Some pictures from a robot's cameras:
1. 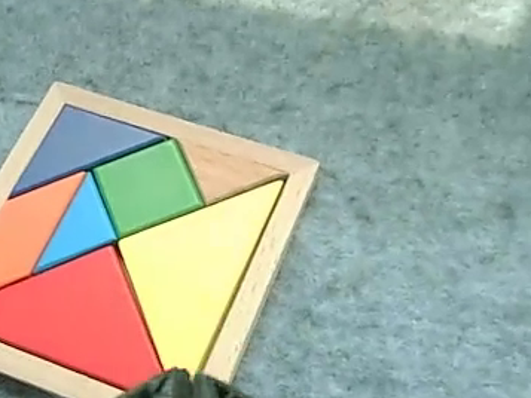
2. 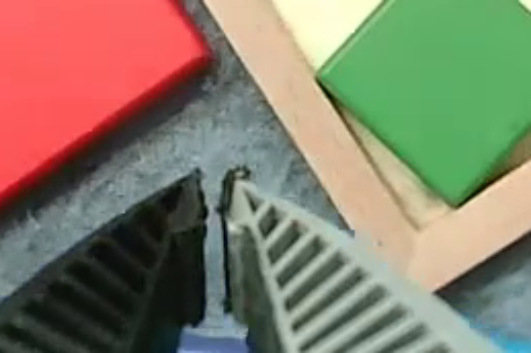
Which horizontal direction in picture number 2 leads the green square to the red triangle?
Left
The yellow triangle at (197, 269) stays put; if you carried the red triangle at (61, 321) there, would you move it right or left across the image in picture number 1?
Right
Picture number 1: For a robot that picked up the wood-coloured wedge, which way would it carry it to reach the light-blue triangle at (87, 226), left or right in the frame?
Left
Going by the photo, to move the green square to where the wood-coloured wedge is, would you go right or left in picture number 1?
Right
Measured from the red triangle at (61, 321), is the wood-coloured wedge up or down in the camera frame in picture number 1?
Up
